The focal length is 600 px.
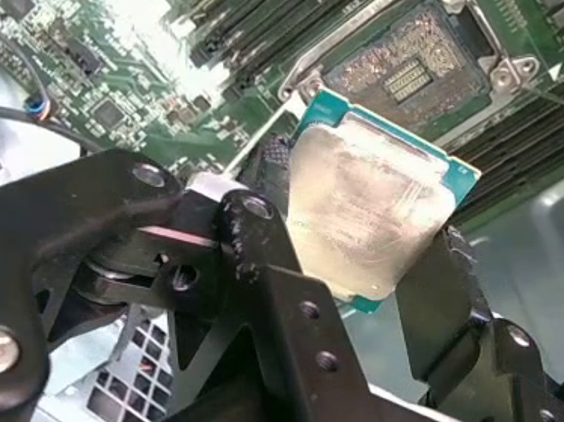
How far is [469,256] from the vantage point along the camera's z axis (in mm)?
143

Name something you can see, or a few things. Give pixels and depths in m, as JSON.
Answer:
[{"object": "cpu", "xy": [367, 214], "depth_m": 0.146}]

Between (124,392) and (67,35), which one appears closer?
(67,35)

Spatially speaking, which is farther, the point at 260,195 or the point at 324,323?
the point at 260,195

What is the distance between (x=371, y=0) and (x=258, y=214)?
0.174 m

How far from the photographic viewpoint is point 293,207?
0.147 m

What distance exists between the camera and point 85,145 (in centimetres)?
29.3

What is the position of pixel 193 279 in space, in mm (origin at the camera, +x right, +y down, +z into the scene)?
(-16, 13, 111)

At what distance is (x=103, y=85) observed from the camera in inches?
11.22

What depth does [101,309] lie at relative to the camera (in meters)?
0.100

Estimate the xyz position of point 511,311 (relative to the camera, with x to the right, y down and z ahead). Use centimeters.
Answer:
(10.2, 4.5, 25.8)

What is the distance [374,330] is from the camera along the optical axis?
1.022 feet

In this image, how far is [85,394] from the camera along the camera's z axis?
29.6cm

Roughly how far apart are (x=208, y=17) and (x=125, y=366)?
18.9 centimetres

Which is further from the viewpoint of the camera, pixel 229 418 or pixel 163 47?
pixel 163 47

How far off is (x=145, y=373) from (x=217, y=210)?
0.247m

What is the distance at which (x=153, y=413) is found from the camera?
32.5 centimetres

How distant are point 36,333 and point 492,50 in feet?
0.801
